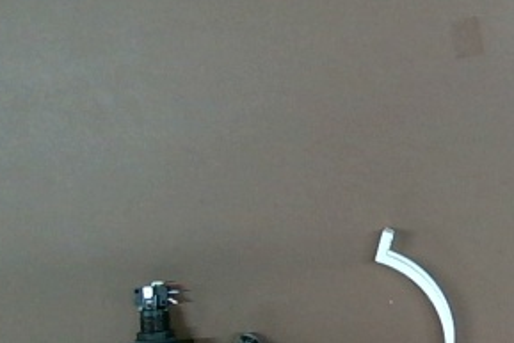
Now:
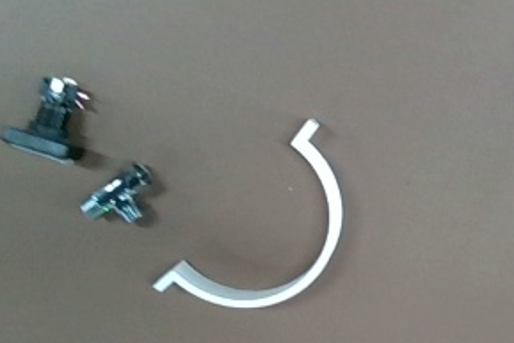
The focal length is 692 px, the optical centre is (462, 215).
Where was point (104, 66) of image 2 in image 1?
[181, 256]
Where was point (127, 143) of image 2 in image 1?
[227, 318]
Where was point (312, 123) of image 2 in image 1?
[387, 232]
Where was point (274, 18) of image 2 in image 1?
[314, 149]
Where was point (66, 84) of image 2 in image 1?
[155, 287]
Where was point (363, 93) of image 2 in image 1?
[424, 183]
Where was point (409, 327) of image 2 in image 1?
out of view
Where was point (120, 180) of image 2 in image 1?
out of view
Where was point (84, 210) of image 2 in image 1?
out of view
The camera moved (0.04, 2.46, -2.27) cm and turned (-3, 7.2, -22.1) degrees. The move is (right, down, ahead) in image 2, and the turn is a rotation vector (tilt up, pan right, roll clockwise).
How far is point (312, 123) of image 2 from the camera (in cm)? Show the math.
Match in image 1: (387, 232)
Lens distortion: small
Without the rotation = (387, 232) rotated by (3, -7.2, 22.1) degrees = (305, 150)
Disparity in y = 150 - 123 = 27 px
Pixels from centre = 150 - 215 = -65 px
Depth = (focal length · move down - pixels from centre · move ahead) / disparity = (692 · 2.46 - (-65) · (-2.27)) / 27 = (1702.32 - 147.55) / 27 = 1554.77 / 27 = 57.6 cm
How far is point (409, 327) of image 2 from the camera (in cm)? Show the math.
Match in image 1: out of view, so can't triangulate
Depth by eye ≈ 62.0 cm
